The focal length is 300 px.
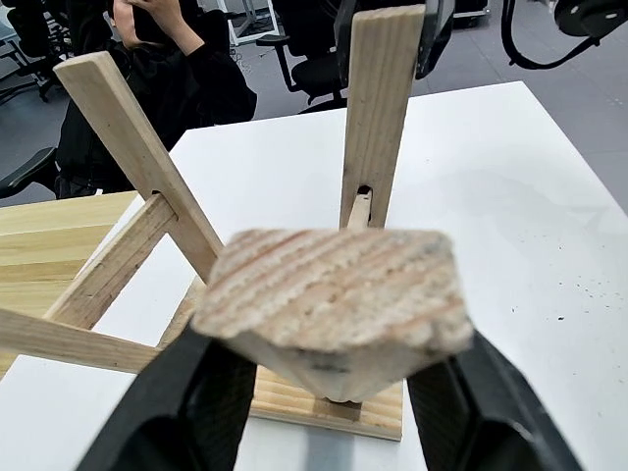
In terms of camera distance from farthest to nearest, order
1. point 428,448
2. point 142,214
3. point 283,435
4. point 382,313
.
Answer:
point 283,435 > point 142,214 > point 428,448 > point 382,313

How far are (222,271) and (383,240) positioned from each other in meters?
0.037

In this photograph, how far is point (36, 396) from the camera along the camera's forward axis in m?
0.288

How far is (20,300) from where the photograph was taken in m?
0.406

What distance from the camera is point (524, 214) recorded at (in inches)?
13.13

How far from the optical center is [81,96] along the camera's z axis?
146mm

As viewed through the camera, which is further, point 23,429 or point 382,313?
point 23,429

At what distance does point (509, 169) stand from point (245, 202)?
35.7 centimetres

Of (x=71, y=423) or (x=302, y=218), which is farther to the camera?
(x=302, y=218)

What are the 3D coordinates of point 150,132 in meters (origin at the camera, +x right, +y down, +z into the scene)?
(-0.094, -0.068, 0.162)

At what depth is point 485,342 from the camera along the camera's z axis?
0.217 ft

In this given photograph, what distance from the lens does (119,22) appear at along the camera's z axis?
828 millimetres

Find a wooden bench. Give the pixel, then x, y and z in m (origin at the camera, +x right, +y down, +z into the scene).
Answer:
[50, 245], at (-0.437, -0.020, 0.475)

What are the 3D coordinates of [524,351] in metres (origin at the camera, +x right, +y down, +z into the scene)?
(0.163, 0.076, 0.241)

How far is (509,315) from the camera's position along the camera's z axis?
0.861 ft

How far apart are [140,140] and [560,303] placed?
340 mm

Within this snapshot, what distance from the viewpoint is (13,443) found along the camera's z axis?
0.262 metres

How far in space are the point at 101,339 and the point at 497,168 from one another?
44.5 cm
